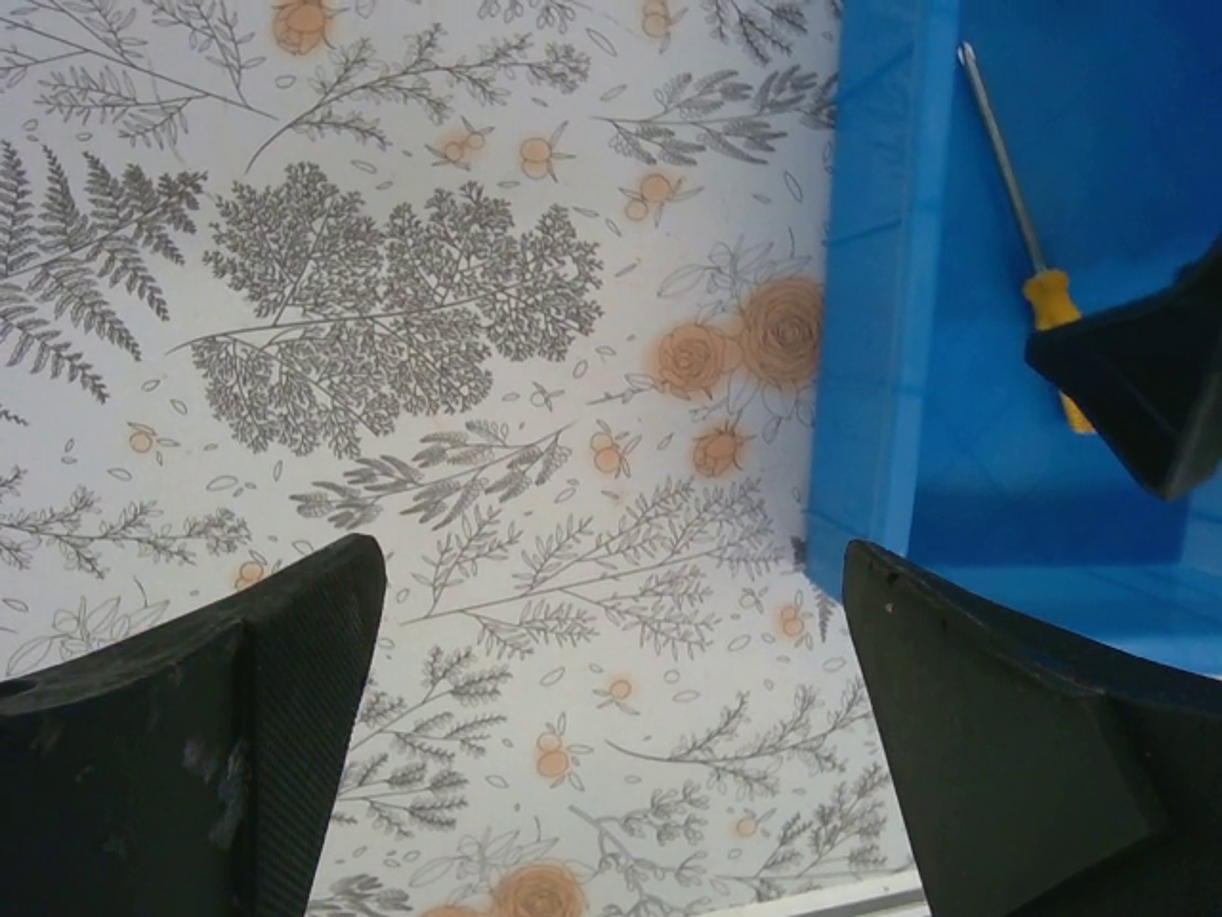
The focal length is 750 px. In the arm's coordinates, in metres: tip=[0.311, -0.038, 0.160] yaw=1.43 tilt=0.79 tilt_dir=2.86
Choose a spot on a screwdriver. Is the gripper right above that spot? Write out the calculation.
Screwdriver: pixel (1045, 291)
Spot straight below the gripper: (558, 473)
Error right in the picture ≈ 0.195 m
Error up in the picture ≈ 0.073 m
Picture right, in the arm's axes = (cos(yaw), sin(yaw)) = (cos(1.43), sin(1.43)) = (0.140, 0.990)
Picture up, in the arm's axes = (-sin(yaw), cos(yaw)) = (-0.990, 0.140)
Move = error right · picture right + error up · picture up = 0.195 · (0.140, 0.990) + 0.073 · (-0.990, 0.140) = (-0.045, 0.203) m
Target = tip + move = (0.311, -0.038) + (-0.045, 0.203) = (0.266, 0.165) m
Length of the move = √((-0.045)² + 0.203²) = 0.208 m
Lined up (within 0.02 m)? 0.208 ≥ 0.02, so no
